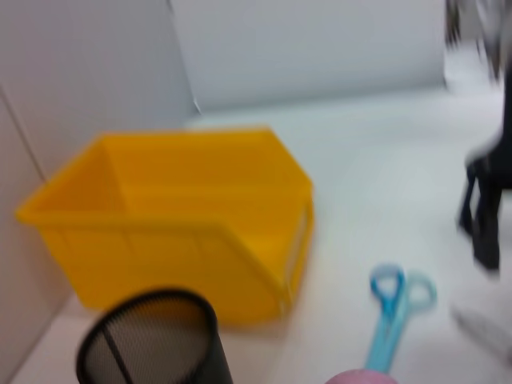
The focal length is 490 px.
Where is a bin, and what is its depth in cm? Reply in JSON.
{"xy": [209, 194], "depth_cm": 49.8}
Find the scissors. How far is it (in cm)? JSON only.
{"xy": [398, 306], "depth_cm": 39.7}
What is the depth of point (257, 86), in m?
0.80
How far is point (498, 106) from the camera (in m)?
0.66
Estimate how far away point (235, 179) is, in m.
0.48
